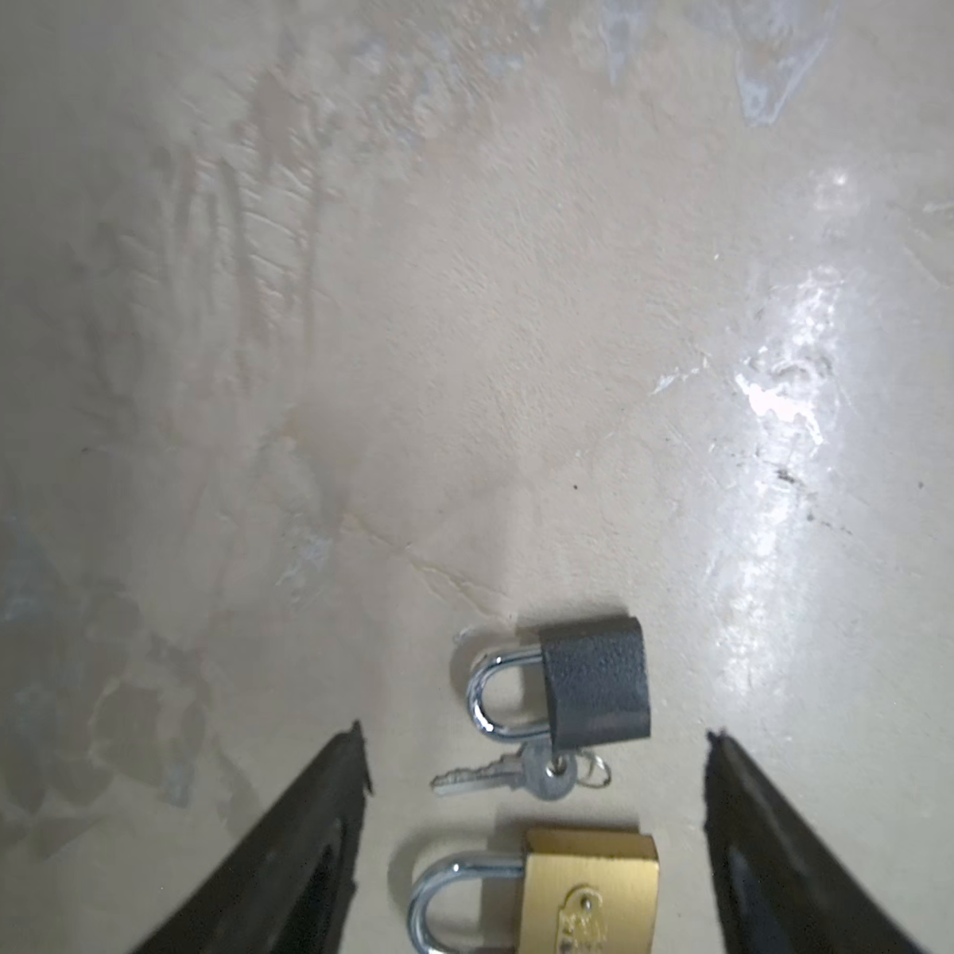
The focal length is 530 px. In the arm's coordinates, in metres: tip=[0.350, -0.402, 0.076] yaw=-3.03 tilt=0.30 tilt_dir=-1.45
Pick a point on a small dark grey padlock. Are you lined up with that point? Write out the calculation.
Small dark grey padlock: at (588, 657)
Where the gripper would land: (529, 614)
Offset right in the image ≈ 0.015 m
Offset up in the image ≈ -0.008 m
Image right, in the arm's axes = (cos(yaw), sin(yaw)) = (cos(-3.03), sin(-3.03)) = (-0.994, -0.111)
Image up, in the arm's axes = (-sin(yaw), cos(yaw)) = (0.111, -0.994)
Move = offset right * image right + offset up * image up = 0.015 * (-0.994, -0.111) + (-0.008) * (0.111, -0.994) = (-0.016, 0.006) m
New position = tip + move = (0.350, -0.402) + (-0.016, 0.006) = (0.334, -0.396) m
Distance to move = sqrt((-0.016)^2 + 0.006^2) = 0.017 m
Lined up (within 0.02 m)? 0.017 < 0.02, so yes
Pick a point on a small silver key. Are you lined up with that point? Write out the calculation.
Small silver key: at (535, 769)
Where the gripper would land: (529, 614)
Offset right in the image ≈ 0.002 m
Offset up in the image ≈ -0.047 m
Image right, in the arm's axes = (cos(yaw), sin(yaw)) = (cos(-3.03), sin(-3.03)) = (-0.994, -0.111)
Image up, in the arm's axes = (-sin(yaw), cos(yaw)) = (0.111, -0.994)
Move = offset right * image right + offset up * image up = 0.002 * (-0.994, -0.111) + (-0.047) * (0.111, -0.994) = (-0.007, 0.046) m
New position = tip + move = (0.350, -0.402) + (-0.007, 0.046) = (0.343, -0.356) m
Distance to move = sqrt((-0.007)^2 + 0.046^2) = 0.047 m
Lined up (within 0.02 m)? 0.047 >= 0.02, so no
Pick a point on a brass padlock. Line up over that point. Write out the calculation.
Brass padlock: at (588, 876)
Where the gripper would land: (529, 614)
Offset right in the image ≈ 0.017 m
Offset up in the image ≈ -0.069 m
Image right, in the arm's axes = (cos(yaw), sin(yaw)) = (cos(-3.03), sin(-3.03)) = (-0.994, -0.111)
Image up, in the arm's axes = (-sin(yaw), cos(yaw)) = (0.111, -0.994)
Move = offset right * image right + offset up * image up = 0.017 * (-0.994, -0.111) + (-0.069) * (0.111, -0.994) = (-0.025, 0.067) m
New position = tip + move = (0.350, -0.402) + (-0.025, 0.067) = (0.325, -0.335) m
Distance to move = sqrt((-0.025)^2 + 0.067^2) = 0.072 m
Lined up already (within 0.02 m)? 0.072 >= 0.02, so no
